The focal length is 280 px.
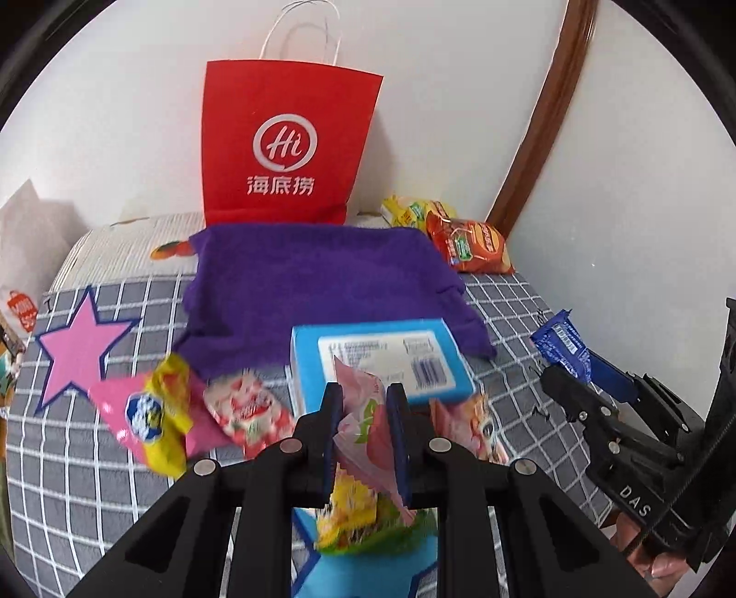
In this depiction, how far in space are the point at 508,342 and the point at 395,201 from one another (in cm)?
32.9

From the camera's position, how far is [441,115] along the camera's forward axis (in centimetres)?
44.4

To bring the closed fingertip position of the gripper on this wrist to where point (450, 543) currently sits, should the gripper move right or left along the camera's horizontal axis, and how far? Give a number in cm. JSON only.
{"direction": "right", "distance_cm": 1.7}

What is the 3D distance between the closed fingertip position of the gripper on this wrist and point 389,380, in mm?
101

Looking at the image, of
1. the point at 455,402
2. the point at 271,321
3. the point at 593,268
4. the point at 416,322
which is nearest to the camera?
the point at 455,402

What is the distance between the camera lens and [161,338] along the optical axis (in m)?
0.251

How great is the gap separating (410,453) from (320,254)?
1.189 ft

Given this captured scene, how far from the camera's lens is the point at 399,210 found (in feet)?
1.637

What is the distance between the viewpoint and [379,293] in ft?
1.249

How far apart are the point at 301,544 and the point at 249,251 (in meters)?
0.346

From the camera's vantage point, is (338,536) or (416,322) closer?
(338,536)

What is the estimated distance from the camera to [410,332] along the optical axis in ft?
0.875

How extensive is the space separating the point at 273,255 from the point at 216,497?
0.356 m

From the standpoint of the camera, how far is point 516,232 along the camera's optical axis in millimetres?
675

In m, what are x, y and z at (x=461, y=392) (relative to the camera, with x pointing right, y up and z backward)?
(0.088, -0.065, -0.239)

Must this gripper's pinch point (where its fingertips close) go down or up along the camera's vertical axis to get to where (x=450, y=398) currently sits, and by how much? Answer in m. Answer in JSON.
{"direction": "down", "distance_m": 0.035}

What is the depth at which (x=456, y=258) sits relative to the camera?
0.443 metres

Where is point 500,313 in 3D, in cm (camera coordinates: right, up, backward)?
(22.4, 1.0, -42.5)

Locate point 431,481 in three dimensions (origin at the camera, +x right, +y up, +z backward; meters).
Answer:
(0.018, -0.042, -0.063)

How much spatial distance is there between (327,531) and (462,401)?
0.522 feet

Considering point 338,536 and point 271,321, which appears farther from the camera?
point 271,321

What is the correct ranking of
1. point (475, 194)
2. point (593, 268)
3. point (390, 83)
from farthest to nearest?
1. point (475, 194)
2. point (593, 268)
3. point (390, 83)

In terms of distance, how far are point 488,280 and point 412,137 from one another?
1.046 ft

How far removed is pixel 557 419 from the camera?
302mm

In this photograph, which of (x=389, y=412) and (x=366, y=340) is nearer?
(x=389, y=412)

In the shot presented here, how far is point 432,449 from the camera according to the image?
0.231 ft

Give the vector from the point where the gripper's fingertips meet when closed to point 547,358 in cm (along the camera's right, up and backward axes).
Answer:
(10.7, 1.3, -0.8)
